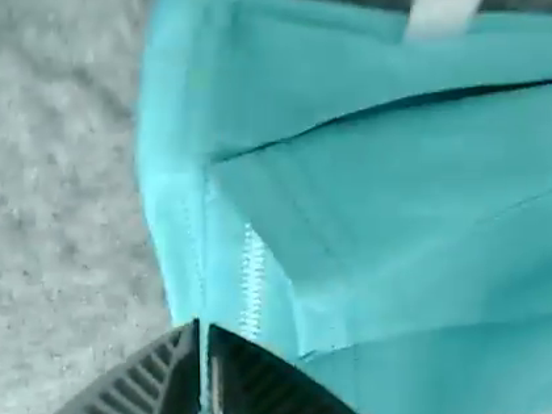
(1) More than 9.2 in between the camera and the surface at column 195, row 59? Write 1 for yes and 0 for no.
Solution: 0
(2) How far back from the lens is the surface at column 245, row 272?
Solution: 15.2 cm
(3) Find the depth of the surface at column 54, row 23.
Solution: 13.0 cm
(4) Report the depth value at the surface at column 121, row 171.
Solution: 15.0 cm
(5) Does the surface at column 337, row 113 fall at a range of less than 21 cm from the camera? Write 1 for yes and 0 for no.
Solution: 1
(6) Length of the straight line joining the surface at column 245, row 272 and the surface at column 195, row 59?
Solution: 5.4 cm
